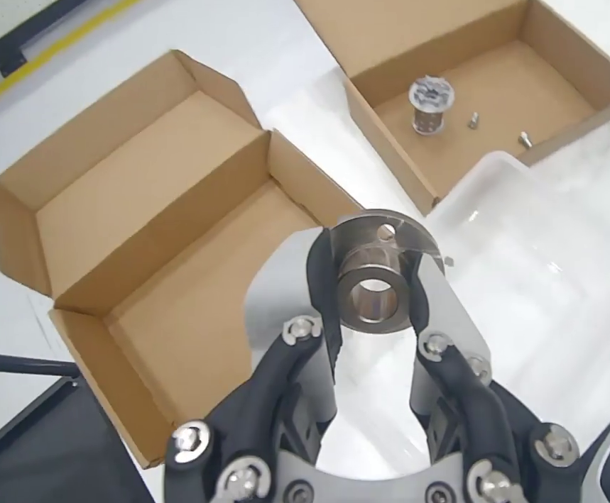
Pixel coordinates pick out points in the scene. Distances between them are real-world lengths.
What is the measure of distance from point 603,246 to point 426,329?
1.170 ft

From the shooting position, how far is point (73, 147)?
511 mm

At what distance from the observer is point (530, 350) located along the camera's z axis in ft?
1.120

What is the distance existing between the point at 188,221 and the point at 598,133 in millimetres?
564

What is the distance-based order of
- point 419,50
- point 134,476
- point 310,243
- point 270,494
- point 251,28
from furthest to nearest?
point 251,28 > point 134,476 > point 419,50 > point 310,243 > point 270,494

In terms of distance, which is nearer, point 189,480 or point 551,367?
point 189,480

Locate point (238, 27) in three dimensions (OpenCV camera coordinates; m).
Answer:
(-0.258, -0.867, 1.355)

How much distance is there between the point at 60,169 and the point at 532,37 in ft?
2.346

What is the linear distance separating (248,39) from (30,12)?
3.077 feet

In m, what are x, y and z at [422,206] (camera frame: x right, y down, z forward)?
(0.141, -0.055, 0.394)

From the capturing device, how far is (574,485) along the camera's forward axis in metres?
0.057

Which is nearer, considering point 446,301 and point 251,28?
point 446,301

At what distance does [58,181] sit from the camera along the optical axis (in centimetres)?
52.1

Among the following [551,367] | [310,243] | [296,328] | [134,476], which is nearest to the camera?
[296,328]

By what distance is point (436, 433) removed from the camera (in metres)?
0.084

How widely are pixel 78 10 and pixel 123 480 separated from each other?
1.858 meters

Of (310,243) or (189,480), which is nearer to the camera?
(189,480)

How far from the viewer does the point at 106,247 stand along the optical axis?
448 millimetres

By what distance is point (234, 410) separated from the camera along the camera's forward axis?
8.0 centimetres

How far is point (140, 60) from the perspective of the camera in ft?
4.576

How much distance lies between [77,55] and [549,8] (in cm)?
169.8

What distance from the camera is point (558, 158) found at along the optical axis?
0.410 metres

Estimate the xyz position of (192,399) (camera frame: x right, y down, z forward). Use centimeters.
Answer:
(-12.9, 17.1, 40.3)
